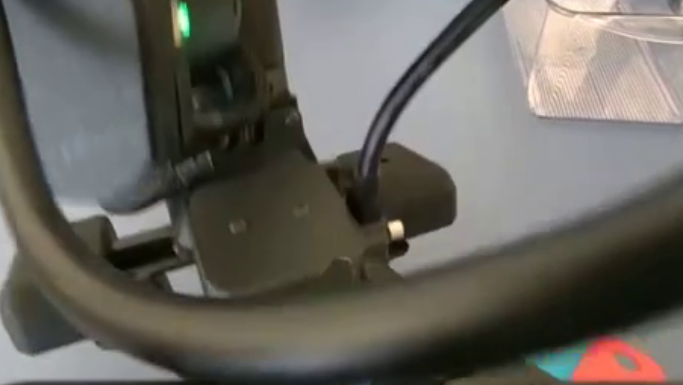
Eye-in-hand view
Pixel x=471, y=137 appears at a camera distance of 39.2 cm.
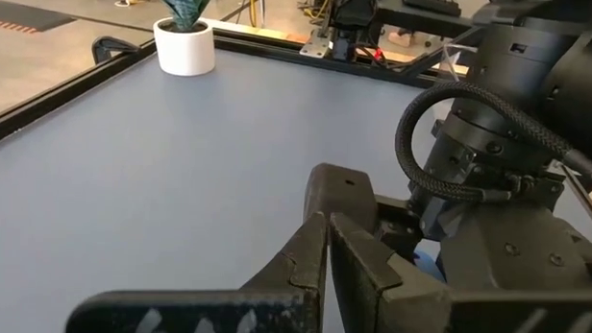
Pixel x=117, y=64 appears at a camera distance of 53.2 cm.
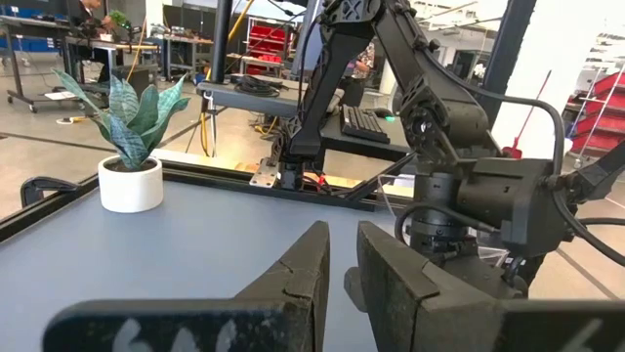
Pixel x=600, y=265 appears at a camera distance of 236.8 cm.
